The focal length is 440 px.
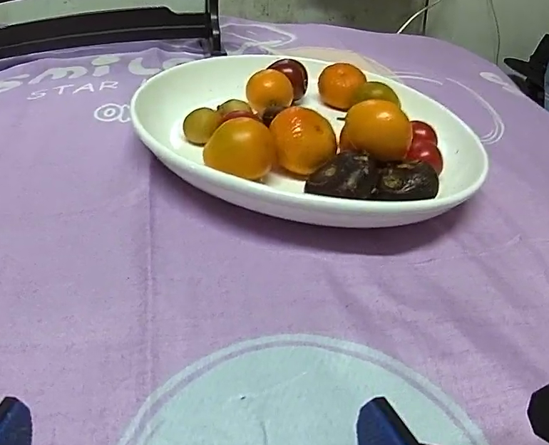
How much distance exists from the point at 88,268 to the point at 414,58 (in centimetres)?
49.3

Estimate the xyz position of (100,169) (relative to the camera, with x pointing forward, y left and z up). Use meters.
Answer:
(0.265, 0.110, 0.037)

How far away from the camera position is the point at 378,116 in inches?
9.26

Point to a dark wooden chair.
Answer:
(63, 13)

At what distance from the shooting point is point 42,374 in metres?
0.149

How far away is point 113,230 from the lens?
0.727 feet

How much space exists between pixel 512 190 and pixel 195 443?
0.981 ft

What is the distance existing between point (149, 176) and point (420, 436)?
0.209m

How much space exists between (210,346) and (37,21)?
443 mm

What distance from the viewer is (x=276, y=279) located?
21.0 centimetres

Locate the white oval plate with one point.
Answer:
(179, 108)

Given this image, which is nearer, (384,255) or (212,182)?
(212,182)

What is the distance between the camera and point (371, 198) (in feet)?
0.760

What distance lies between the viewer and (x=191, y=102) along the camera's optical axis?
1.115ft

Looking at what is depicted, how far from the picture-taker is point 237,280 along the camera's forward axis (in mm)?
205

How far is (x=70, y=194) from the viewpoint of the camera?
24.2 cm

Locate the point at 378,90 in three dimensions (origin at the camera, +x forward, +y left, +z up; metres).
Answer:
(0.341, -0.087, 0.108)

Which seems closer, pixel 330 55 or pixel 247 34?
pixel 330 55

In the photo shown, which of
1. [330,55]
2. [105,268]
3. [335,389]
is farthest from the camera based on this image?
[330,55]
